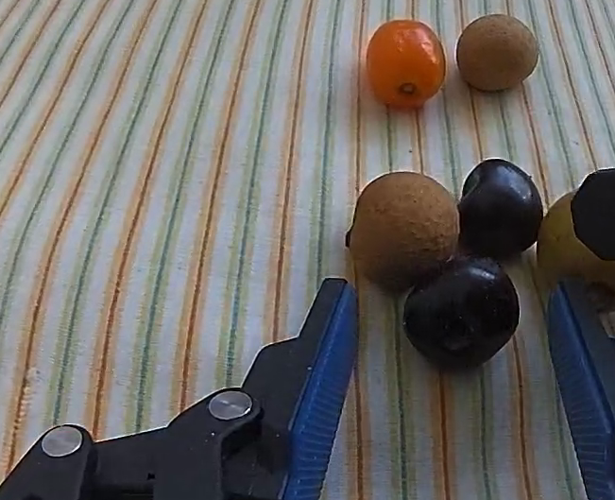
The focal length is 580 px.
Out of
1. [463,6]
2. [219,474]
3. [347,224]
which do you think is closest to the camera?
[219,474]

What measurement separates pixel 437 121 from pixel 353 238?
0.057 metres

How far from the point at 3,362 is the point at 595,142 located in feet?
0.590

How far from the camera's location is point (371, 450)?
0.384 ft

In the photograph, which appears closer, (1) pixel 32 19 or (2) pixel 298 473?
(2) pixel 298 473

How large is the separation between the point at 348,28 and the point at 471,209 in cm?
8.2

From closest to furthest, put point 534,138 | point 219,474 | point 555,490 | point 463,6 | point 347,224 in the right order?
point 219,474 < point 555,490 < point 347,224 < point 534,138 < point 463,6

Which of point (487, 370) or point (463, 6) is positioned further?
point (463, 6)

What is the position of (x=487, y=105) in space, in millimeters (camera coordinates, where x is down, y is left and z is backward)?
(-45, -56, -171)

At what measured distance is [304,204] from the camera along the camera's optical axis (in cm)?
14.7

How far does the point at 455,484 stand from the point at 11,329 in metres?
0.103

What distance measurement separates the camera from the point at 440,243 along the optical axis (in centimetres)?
12.5

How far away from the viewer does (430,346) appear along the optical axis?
11.9 centimetres

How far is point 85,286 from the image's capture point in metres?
0.130

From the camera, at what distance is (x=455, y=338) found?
11.6 centimetres

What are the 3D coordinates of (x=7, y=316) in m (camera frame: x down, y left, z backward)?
(0.018, 0.072, -0.124)

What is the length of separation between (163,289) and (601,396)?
3.70 inches

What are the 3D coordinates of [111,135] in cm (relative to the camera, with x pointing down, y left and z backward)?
(-2.9, 5.5, -15.3)

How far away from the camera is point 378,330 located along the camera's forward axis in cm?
13.1

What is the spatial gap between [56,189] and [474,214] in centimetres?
10.8

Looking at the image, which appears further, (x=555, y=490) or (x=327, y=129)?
(x=327, y=129)

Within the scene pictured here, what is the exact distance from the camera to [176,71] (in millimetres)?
167

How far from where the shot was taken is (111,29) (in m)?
0.174
